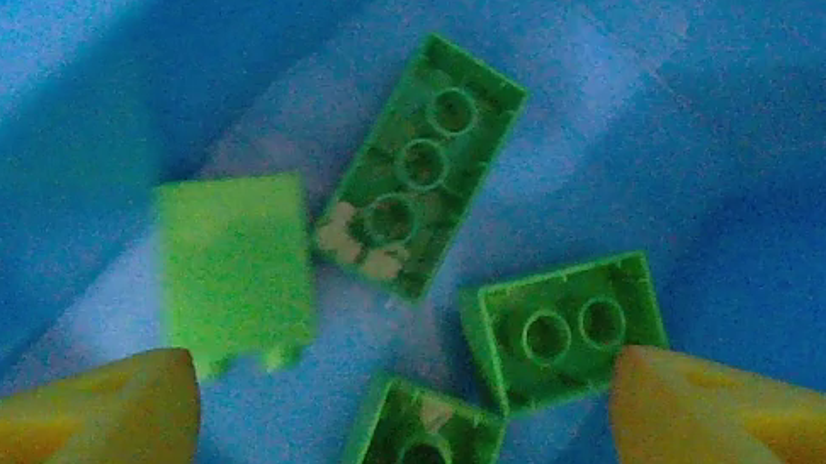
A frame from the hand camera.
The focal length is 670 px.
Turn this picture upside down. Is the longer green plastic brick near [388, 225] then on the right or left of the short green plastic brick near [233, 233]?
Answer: Left.
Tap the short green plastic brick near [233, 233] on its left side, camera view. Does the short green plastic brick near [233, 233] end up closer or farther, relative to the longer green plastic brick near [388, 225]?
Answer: Closer.
